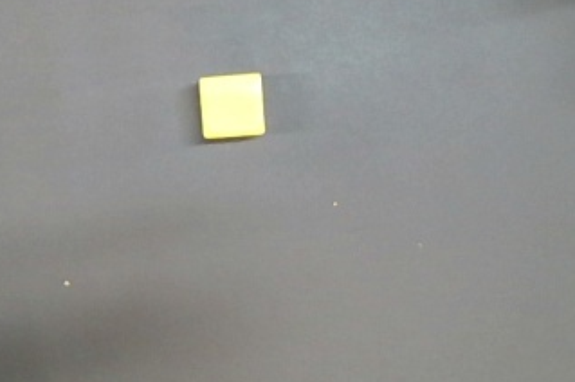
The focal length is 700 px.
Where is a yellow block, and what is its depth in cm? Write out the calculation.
Pixel: (231, 96)
Edges: (229, 74), (234, 137)
Size in pixels = √((234 − 229)² + (137 − 74)²) = 63 px
True size ≈ 5.1 cm
Distance from the camera = focal length × true size ÷ size in pixels = 700 × 5.1 ÷ 63 = 56.7 cm
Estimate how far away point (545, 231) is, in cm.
60.1
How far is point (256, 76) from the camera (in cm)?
56.1
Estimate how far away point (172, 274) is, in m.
0.616
